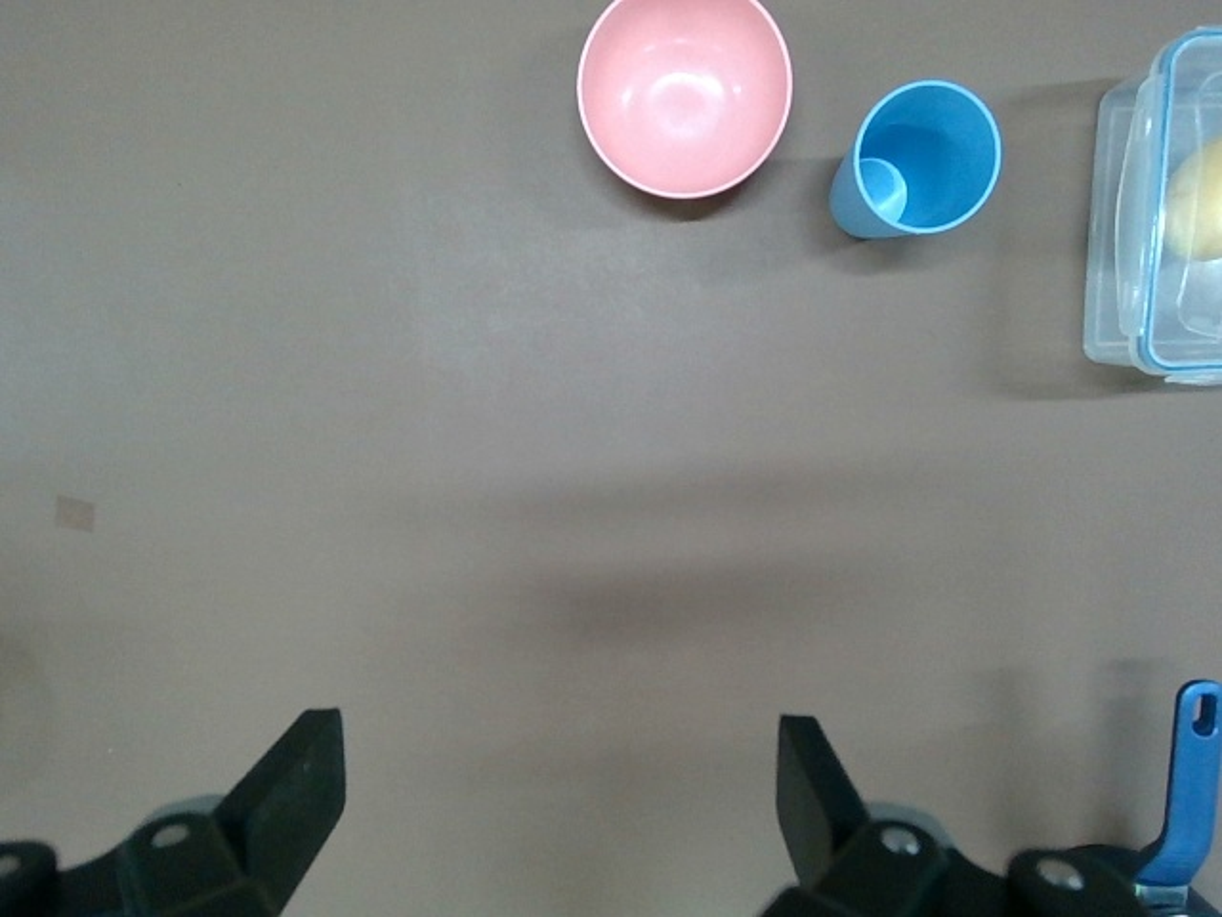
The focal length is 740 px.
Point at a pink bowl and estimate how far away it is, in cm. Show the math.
Location: (684, 81)
Opposite edges: (579, 99), (789, 99)
Size in the image = 789 − 579 = 210 px
Real size ≈ 13.3 cm
Depth = focal length × real size / size in the image = 740 × 13.3 / 210 = 46.9 cm
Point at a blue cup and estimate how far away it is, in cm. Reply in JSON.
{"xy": [919, 170], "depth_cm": 49.4}
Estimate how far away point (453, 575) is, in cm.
56.3
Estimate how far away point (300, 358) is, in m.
0.544
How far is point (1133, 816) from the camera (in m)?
0.580
